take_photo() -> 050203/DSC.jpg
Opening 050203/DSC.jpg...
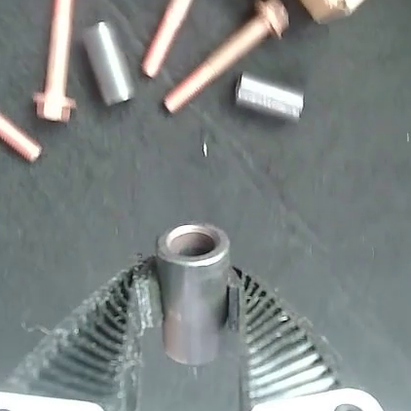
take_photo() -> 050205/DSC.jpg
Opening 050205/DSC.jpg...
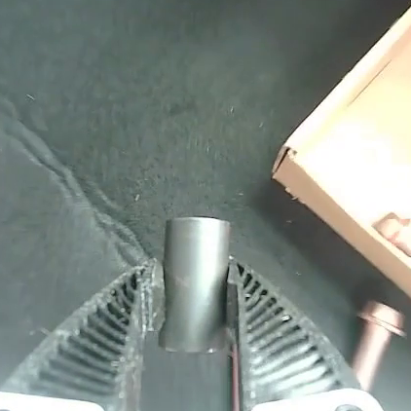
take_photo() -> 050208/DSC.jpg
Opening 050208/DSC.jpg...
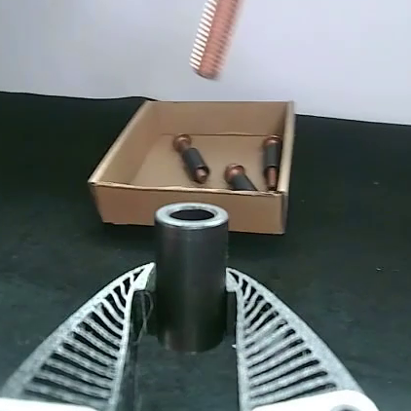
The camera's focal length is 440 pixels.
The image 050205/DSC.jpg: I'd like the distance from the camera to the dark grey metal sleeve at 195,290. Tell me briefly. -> Close to 0.125 m.
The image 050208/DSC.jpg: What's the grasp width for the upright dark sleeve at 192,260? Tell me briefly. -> Looks like 0.019 m.
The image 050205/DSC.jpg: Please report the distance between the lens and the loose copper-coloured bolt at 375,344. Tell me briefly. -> About 0.211 m.
